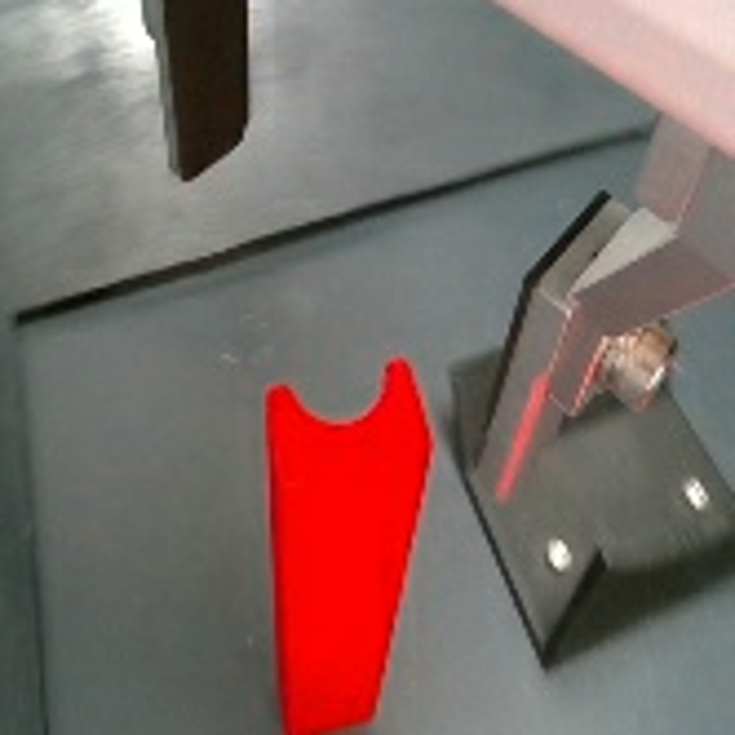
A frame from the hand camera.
The surface at (560,59) lies at roughly 46.7 cm from the camera.
The distance from the camera to the surface at (50,307) is 37.5 cm.
Of the surface at (219,498) and the surface at (391,201), the lower depth value goes to the surface at (219,498).
In camera coordinates, the surface at (143,59) has a depth of 38.0 cm.
In this image, the depth of the surface at (90,86) is roughly 37.1 cm.
The 3D distance between the surface at (90,86) and the surface at (219,498) comes to 18.6 cm.
From the surface at (560,59) to the surface at (391,201) it is 13.4 cm.
The straight-line distance between the surface at (143,444) and the surface at (50,307) is 9.2 cm.
